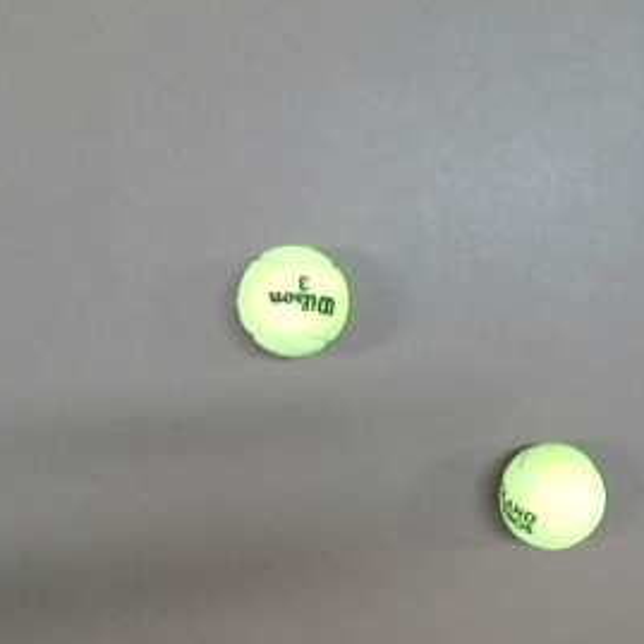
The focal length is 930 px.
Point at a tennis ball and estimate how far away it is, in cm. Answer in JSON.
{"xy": [293, 293], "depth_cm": 54.9}
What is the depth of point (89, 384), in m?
0.625
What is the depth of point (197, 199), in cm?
60.3
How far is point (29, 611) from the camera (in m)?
0.653
